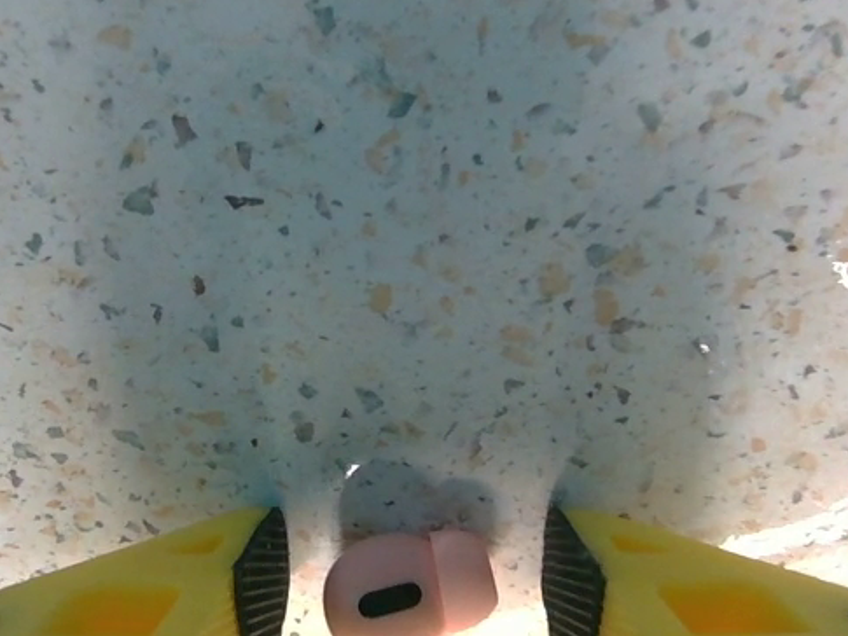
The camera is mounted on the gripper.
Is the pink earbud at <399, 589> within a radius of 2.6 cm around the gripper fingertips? Yep.
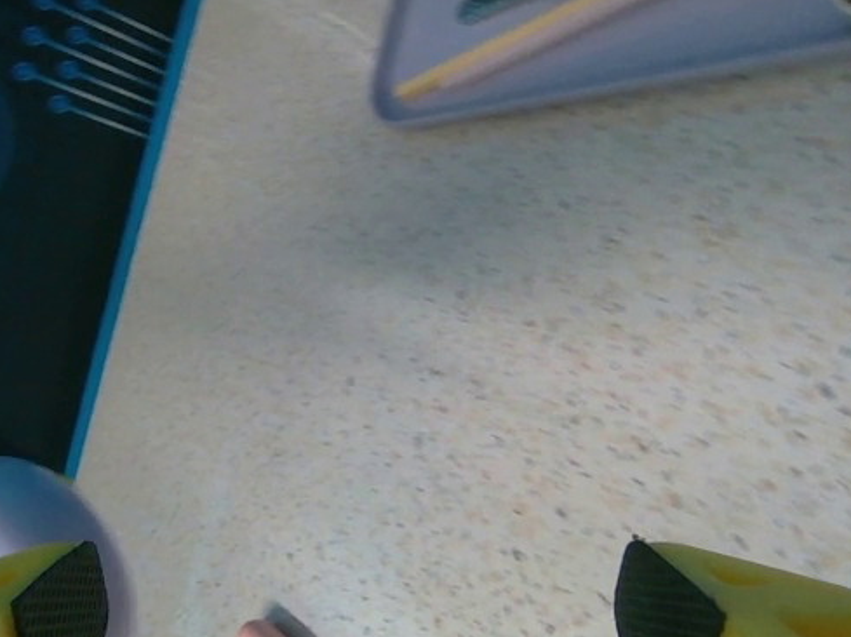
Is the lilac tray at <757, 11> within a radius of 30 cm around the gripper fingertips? Yep.
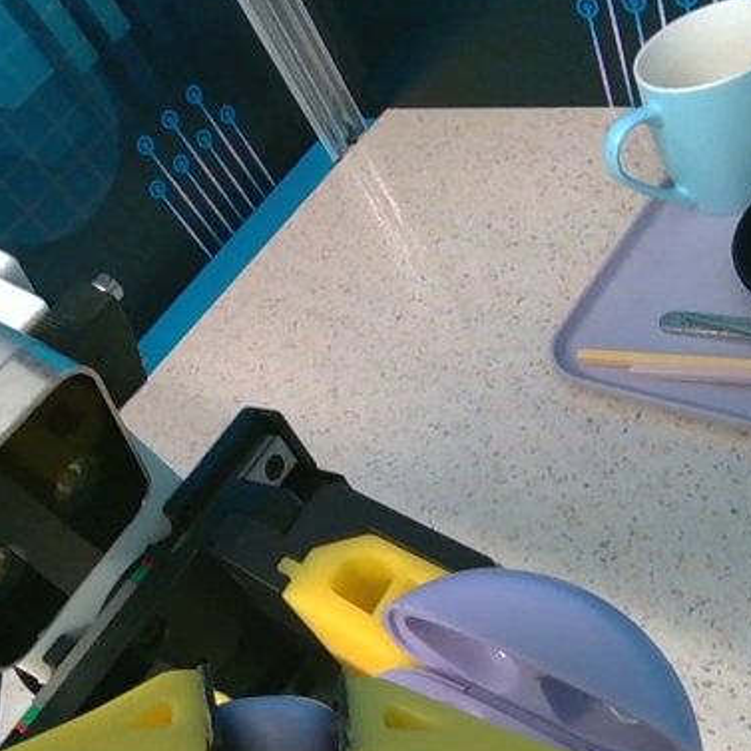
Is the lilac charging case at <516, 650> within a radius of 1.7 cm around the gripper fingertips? Nope.
